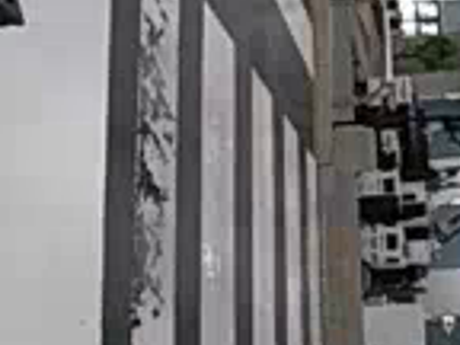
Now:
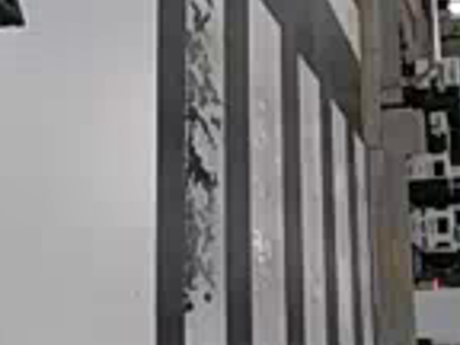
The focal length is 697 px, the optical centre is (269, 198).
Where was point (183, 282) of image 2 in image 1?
[131, 298]
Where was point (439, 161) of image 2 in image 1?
[389, 178]
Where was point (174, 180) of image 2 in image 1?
[124, 195]
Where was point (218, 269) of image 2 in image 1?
[167, 285]
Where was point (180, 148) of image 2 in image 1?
[131, 162]
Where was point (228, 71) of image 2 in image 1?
[181, 86]
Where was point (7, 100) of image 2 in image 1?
out of view
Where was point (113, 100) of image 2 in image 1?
[61, 128]
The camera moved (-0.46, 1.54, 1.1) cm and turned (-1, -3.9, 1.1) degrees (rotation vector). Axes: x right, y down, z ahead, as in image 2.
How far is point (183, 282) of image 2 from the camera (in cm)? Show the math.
In image 1: (131, 298)
Lens distortion: small
Without the rotation = (131, 298) rotated by (1, 3.9, -1.1) degrees = (182, 287)
Parallax in y = 287 - 282 = 5 px, too small to triangulate
Depth by eye ≈ 247.1 cm
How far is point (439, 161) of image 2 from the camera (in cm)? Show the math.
In image 1: (389, 178)
Lens distortion: small
Without the rotation = (389, 178) rotated by (1, 3.9, -1.1) degrees = (438, 163)
Parallax in y = 163 - 161 = 2 px, too small to triangulate
Depth by eye ≈ 917.3 cm
